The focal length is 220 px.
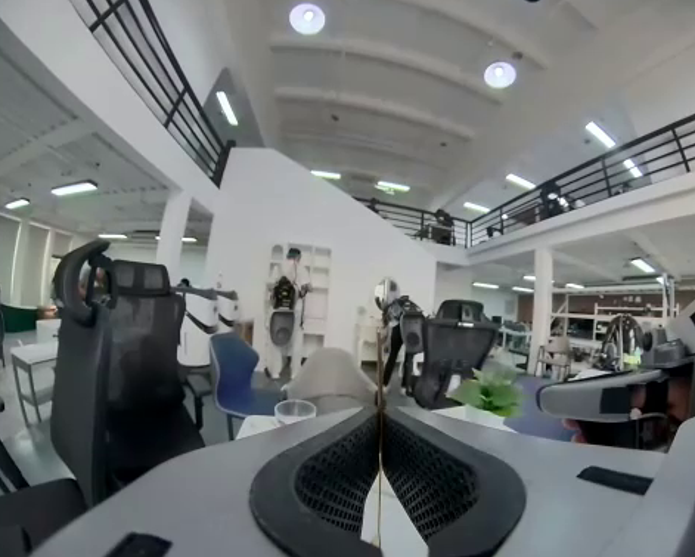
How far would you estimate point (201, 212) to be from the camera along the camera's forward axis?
10.615 feet

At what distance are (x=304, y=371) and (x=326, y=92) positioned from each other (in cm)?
590.0

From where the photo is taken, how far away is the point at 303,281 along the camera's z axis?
2813 mm

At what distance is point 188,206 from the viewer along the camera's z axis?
2.67 meters

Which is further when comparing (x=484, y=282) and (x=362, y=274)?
(x=484, y=282)

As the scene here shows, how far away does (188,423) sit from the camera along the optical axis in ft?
2.47

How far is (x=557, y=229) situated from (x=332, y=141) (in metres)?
5.94

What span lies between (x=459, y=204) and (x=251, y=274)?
23.959 ft

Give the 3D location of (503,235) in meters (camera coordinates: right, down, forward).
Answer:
(3.257, -0.968, 4.018)

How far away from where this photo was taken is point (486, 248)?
461.2 cm

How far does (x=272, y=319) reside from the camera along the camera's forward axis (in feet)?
8.32

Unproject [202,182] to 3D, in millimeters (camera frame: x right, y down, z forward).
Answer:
(-2082, -1391, 2871)

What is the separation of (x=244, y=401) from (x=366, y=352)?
2.26 metres

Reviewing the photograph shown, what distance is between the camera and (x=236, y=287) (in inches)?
123.05

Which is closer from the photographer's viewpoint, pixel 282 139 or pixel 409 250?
pixel 409 250

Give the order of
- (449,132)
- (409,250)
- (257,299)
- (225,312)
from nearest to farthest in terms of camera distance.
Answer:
(225,312), (257,299), (409,250), (449,132)

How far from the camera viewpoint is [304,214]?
3.44 m

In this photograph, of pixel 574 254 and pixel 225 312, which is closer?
pixel 225 312

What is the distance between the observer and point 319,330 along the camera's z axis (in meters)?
3.22

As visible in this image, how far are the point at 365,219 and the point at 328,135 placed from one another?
12.575 ft

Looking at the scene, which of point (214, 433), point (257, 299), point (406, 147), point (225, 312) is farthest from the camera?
point (406, 147)

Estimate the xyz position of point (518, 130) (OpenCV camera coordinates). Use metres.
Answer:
(3.927, -3.657, 3.929)

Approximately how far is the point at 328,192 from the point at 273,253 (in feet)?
4.32
